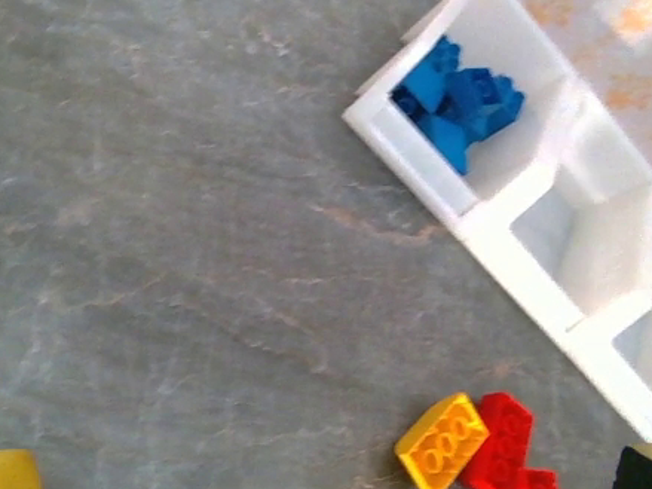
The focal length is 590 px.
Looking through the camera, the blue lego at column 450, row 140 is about 42 centimetres away.
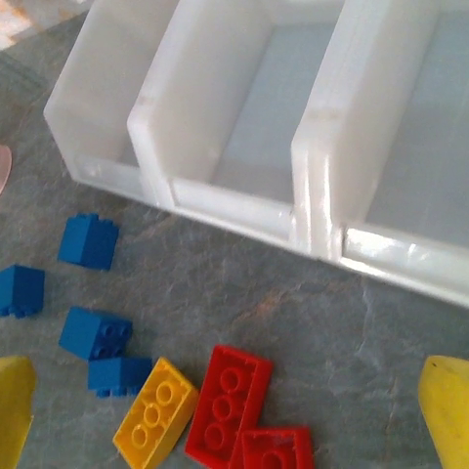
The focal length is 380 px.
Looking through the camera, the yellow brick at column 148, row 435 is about 24 centimetres away.
